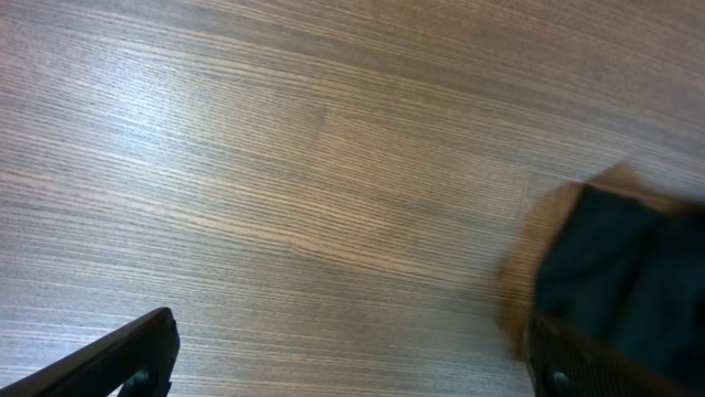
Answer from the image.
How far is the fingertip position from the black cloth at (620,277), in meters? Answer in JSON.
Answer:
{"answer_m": 0.294}
